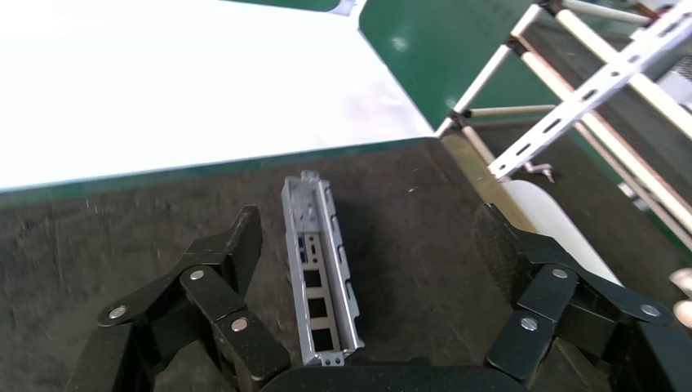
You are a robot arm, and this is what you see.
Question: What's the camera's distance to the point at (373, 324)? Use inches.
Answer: 9.8 inches

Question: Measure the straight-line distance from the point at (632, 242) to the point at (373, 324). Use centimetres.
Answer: 147.2 centimetres

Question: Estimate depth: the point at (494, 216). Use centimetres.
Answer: 14.7 centimetres

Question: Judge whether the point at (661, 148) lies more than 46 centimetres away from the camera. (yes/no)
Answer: Yes

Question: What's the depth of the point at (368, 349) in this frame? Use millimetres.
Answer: 238 millimetres

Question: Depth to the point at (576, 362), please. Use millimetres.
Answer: 301 millimetres

